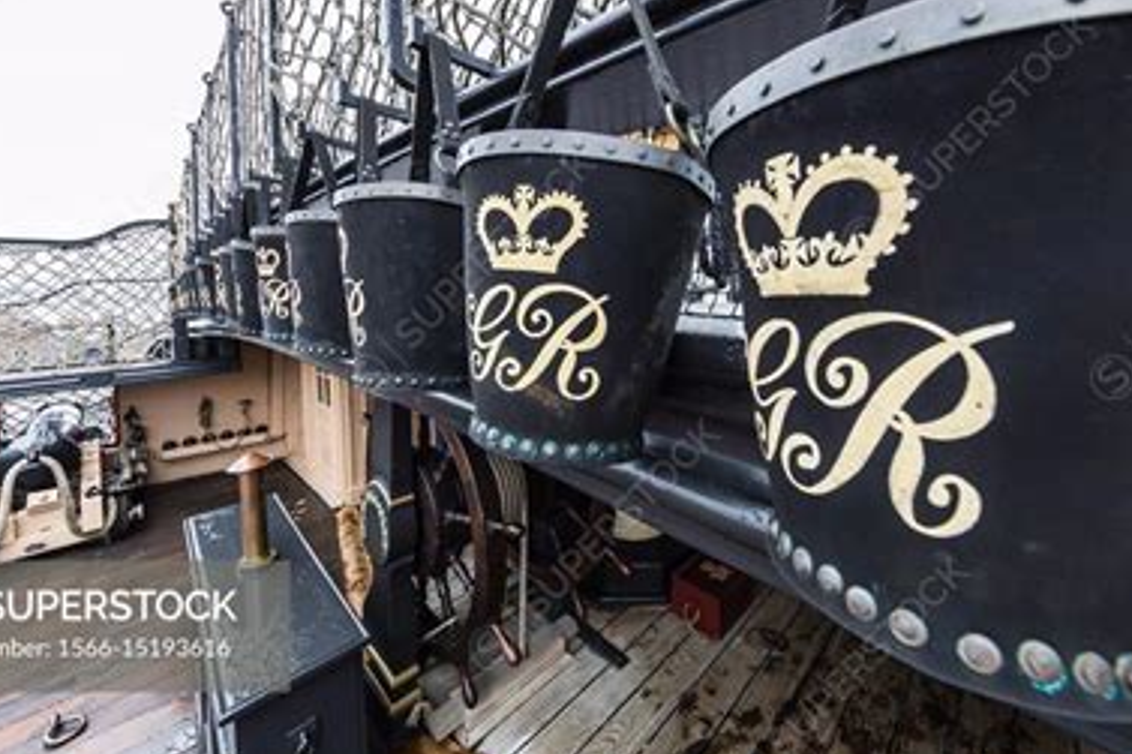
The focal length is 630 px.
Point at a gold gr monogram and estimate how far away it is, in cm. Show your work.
Location: (833, 358)
Endpoints: (785, 154), (929, 536)
Span in pixels = √((929 - 785)² + (536 - 154)²) = 408 px
True span ≈ 21.1 cm
Depth = focal length · true span / span in pixels = 630 · 21.1 / 408 = 32.6 cm
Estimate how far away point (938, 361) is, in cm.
30.8
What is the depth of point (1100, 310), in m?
0.28
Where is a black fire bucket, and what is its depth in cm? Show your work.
Location: (575, 286)
Endpoints: (553, 461), (590, 136)
Span in pixels = √((590 - 553)² + (461 - 136)²) = 327 px
True span ≈ 25.2 cm
Depth = focal length · true span / span in pixels = 630 · 25.2 / 327 = 48.6 cm
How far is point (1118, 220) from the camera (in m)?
0.28
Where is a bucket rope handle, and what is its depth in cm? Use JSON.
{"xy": [569, 1], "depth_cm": 54.1}
